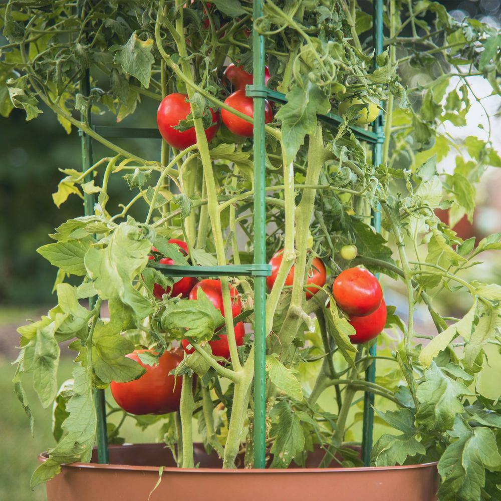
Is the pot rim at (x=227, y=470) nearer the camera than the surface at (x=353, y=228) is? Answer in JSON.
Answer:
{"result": true}
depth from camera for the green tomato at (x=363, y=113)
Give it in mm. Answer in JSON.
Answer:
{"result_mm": 973}
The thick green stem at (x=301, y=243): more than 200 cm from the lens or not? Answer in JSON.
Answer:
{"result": false}
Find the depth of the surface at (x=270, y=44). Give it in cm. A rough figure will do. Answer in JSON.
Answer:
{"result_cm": 95}
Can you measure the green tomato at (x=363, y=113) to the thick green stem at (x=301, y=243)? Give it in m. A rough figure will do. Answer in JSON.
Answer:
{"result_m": 0.15}
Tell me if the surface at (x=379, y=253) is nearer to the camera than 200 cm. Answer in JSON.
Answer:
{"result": true}
